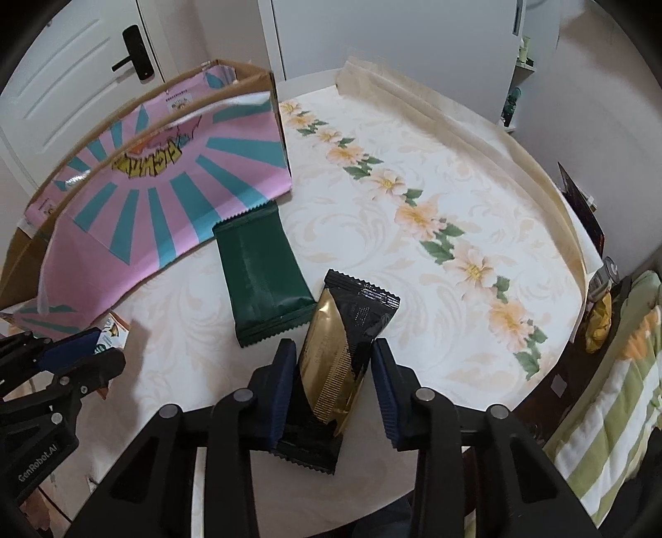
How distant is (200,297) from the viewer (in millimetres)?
159

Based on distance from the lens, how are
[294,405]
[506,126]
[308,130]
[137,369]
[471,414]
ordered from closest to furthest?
1. [471,414]
2. [294,405]
3. [137,369]
4. [308,130]
5. [506,126]

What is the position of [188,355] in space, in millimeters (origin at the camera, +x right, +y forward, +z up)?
(-92, 140, -47)

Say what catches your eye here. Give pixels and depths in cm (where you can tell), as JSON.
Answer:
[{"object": "white door", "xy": [83, 62]}, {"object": "dark green packet", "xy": [263, 282], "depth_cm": 15.4}, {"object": "black-and-gold snack packet", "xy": [344, 352], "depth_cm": 11.7}, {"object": "flower band", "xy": [414, 215]}]

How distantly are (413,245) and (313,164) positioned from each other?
0.121 metres

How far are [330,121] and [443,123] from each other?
13.0 cm

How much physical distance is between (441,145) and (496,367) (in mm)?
221

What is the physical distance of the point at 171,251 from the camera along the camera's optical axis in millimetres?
168

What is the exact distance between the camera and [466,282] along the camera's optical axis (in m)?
0.149

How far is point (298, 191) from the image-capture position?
7.84 inches

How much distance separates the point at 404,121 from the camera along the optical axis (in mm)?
244

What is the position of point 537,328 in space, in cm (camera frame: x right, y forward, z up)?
(14.0, 12.8, -3.1)

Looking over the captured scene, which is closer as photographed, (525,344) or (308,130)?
(525,344)

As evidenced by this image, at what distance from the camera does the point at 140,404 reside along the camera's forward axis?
4.90 inches

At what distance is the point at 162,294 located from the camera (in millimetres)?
163

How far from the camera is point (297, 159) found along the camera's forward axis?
22.2 centimetres

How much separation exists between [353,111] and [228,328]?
0.284m

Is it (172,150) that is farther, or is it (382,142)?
(382,142)
